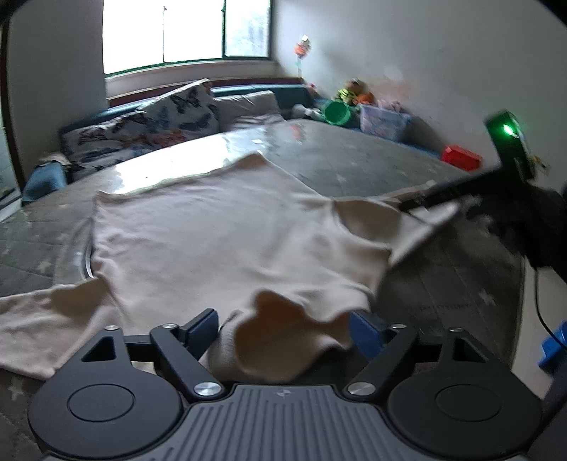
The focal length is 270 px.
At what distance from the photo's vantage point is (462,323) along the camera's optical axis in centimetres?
17.8

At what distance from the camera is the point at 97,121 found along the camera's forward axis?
1316 millimetres

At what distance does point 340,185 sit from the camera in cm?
37.1

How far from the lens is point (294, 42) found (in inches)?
91.85

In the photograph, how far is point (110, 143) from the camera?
132.2 centimetres

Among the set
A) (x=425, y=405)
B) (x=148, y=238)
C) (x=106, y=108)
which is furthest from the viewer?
(x=106, y=108)

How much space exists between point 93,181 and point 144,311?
1.270 feet

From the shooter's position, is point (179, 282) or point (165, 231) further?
point (165, 231)

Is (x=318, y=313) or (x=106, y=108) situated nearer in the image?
(x=318, y=313)

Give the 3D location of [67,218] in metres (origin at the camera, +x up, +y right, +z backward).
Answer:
(0.047, -0.320, -0.291)

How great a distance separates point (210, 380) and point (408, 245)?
23.7 cm

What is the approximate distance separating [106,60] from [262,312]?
9.450 ft

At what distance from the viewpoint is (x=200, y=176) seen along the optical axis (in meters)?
0.383

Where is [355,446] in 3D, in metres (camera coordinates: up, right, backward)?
(-0.043, 0.016, -0.045)

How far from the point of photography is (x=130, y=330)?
0.158m

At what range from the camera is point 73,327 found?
0.499 ft

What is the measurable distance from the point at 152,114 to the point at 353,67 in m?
1.863

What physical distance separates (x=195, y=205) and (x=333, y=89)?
264.7 cm

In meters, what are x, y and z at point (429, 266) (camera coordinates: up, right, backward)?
(-0.016, 0.145, -0.236)

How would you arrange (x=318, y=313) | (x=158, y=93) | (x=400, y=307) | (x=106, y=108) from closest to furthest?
(x=318, y=313) → (x=400, y=307) → (x=106, y=108) → (x=158, y=93)

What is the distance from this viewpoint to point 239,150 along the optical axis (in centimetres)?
49.9

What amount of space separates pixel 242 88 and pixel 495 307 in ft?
7.860

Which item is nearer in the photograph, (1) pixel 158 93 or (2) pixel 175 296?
(2) pixel 175 296
